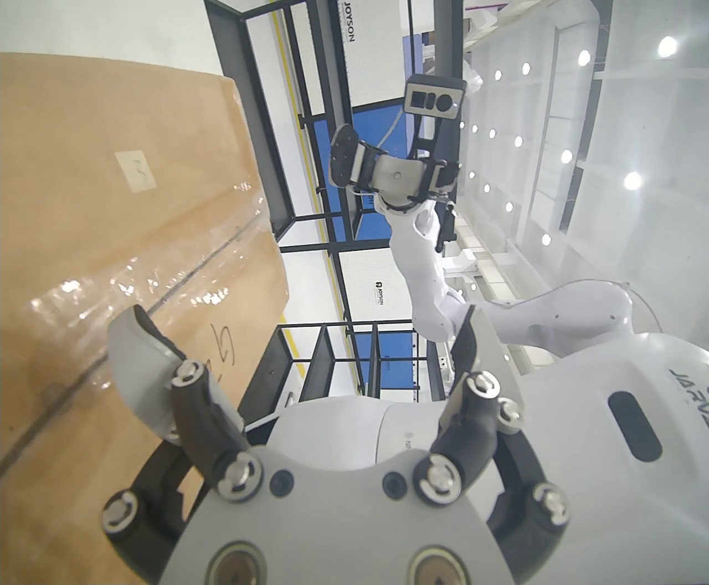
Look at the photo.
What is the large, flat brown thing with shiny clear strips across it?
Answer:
Taped cardboard
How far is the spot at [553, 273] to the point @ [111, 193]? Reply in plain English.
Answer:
approx 552.9 cm
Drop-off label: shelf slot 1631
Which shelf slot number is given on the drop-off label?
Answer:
Slot 1631
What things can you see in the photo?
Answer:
Brown cardboard with tape, a white robot arm, gripper fingers, dark metal frames, blue panels and ceiling lights.
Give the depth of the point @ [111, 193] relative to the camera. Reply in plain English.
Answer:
Roughly 11.9 cm from the viewpoint.
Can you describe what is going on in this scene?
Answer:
A gripper on a robot is seen close up at the bottom of the view, with a large brown cardboard surface on the left. Another white robot arm with a dark gripper reaches out in the middle. Behind it are dark metal frames, blue panels and a white ceiling with many round lights, and the view appears turned on its side.
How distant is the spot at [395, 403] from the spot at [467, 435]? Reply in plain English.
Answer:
Looks like 37.6 cm.
